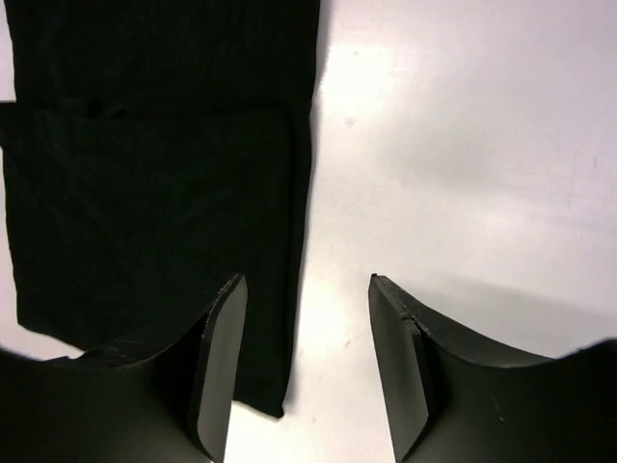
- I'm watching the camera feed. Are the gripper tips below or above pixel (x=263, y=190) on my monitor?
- below
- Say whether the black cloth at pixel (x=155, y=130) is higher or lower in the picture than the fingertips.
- higher
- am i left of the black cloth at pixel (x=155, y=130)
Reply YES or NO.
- NO
